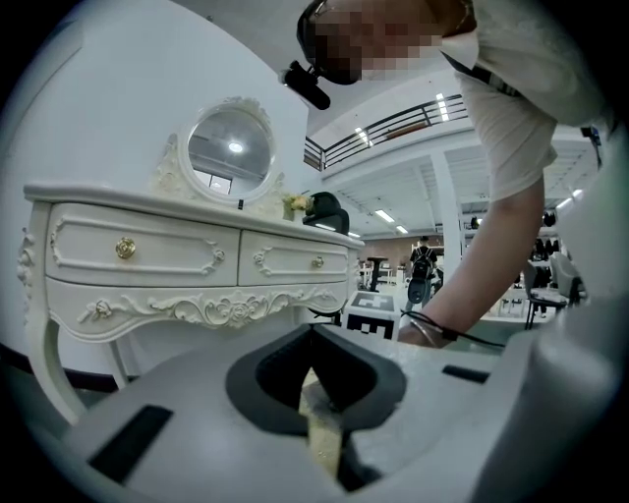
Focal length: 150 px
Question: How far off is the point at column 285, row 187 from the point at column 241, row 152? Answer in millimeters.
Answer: Approx. 332 millimeters.

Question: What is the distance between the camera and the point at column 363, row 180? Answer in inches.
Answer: Approx. 114.4 inches.

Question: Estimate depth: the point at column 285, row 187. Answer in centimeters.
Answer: Approx. 83.8 centimeters.

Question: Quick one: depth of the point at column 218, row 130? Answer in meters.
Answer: Approx. 0.596 meters.

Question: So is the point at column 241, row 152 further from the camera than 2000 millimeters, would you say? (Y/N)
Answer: N.

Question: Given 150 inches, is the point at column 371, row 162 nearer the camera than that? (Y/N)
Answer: Y.

